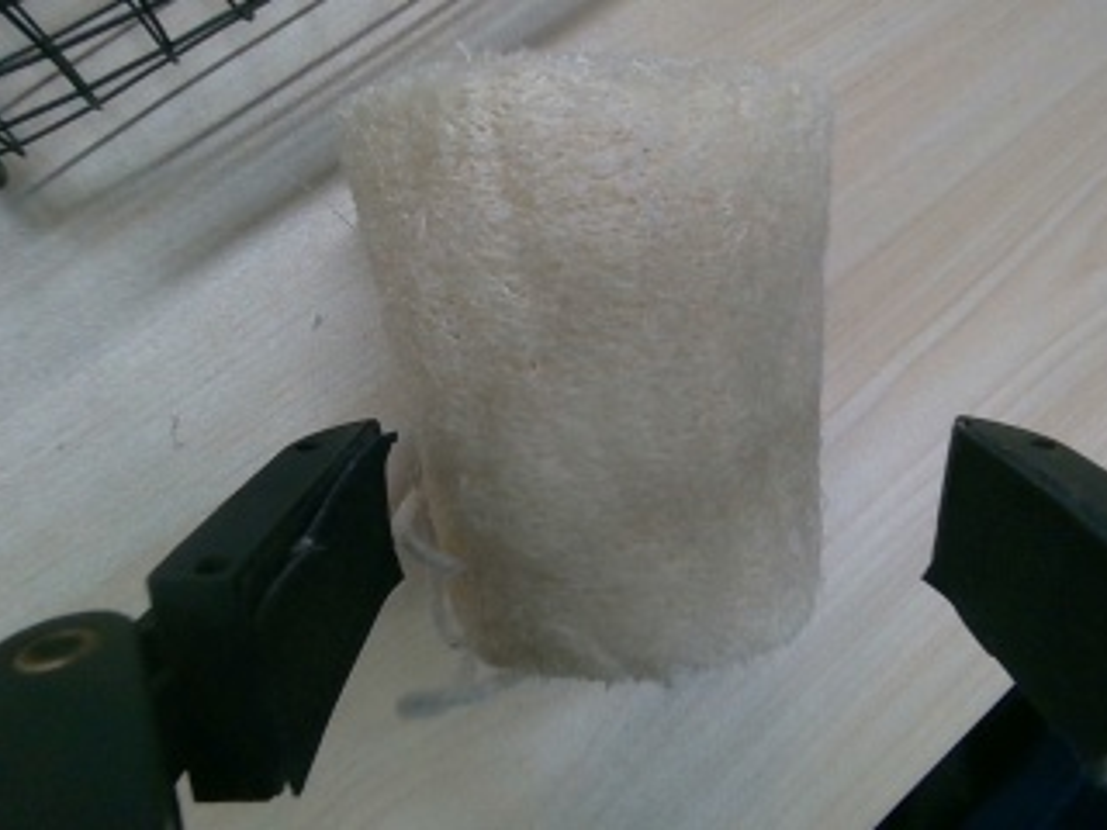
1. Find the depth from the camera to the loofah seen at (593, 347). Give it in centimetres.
8.2 centimetres
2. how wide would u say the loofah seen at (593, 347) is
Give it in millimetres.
53 millimetres
